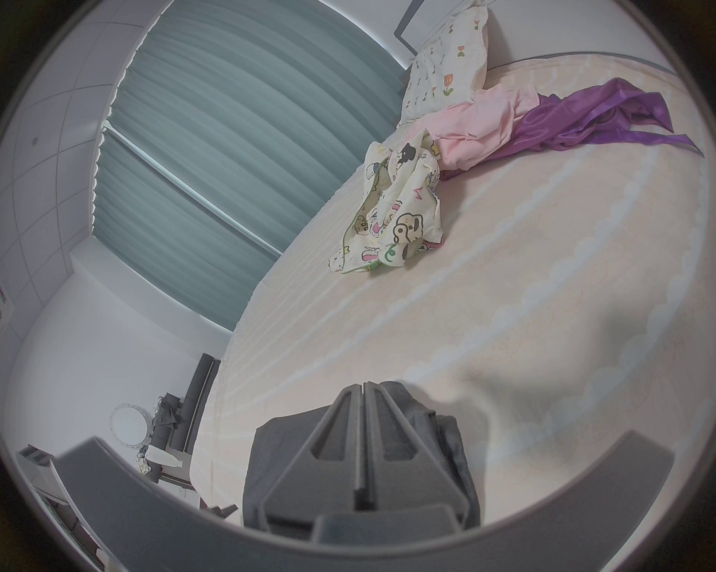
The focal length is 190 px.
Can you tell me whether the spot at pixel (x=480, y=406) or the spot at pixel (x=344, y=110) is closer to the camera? the spot at pixel (x=480, y=406)
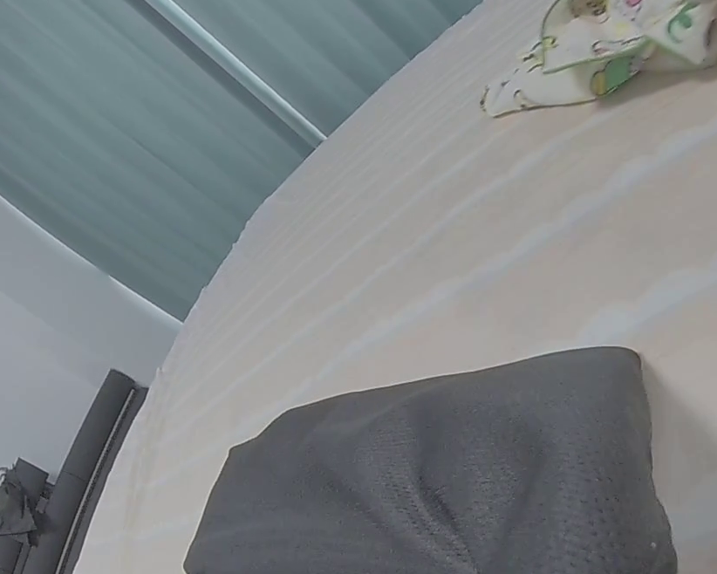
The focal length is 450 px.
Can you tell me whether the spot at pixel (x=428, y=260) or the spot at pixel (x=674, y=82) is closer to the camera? the spot at pixel (x=674, y=82)
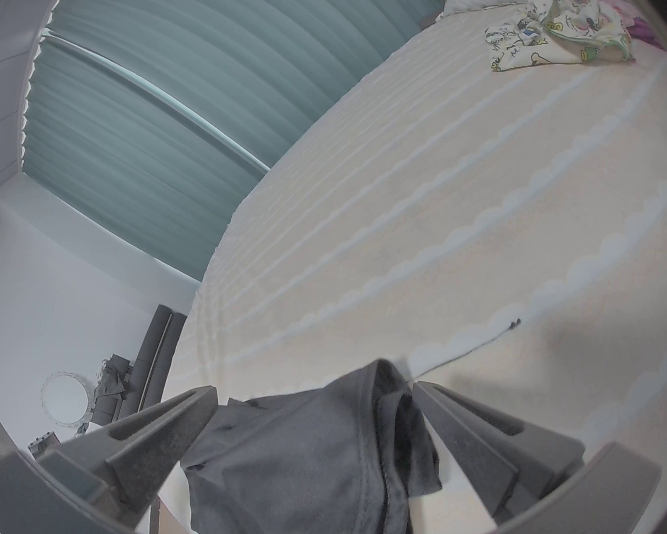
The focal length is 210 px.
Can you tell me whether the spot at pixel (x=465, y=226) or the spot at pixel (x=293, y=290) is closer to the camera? the spot at pixel (x=465, y=226)
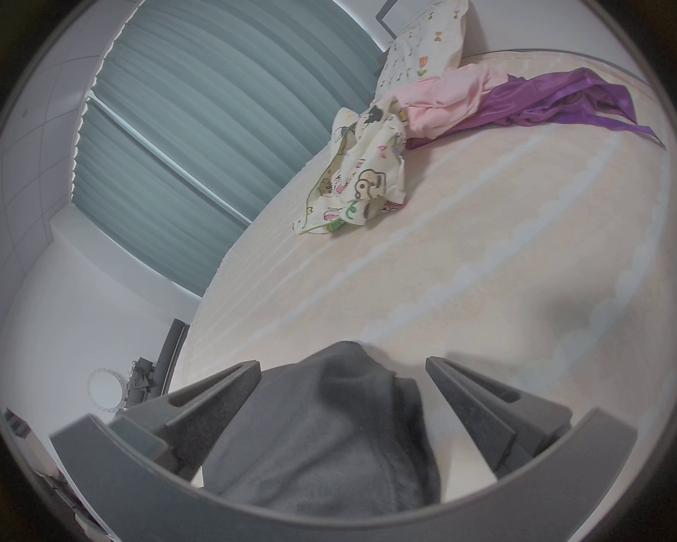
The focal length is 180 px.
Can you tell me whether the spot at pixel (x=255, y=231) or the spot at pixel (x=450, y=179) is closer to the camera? the spot at pixel (x=450, y=179)
